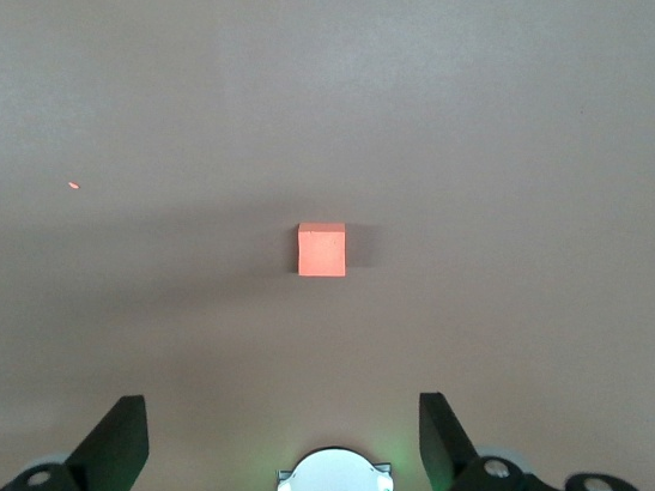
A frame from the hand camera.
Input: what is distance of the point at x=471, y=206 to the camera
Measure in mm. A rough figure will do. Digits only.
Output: 653
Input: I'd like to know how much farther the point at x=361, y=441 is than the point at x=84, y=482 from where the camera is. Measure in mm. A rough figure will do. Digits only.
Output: 643
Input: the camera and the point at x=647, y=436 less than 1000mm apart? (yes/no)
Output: yes
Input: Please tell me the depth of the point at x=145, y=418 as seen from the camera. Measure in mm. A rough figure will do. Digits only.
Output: 157
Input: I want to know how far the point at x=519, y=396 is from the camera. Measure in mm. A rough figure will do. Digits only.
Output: 733
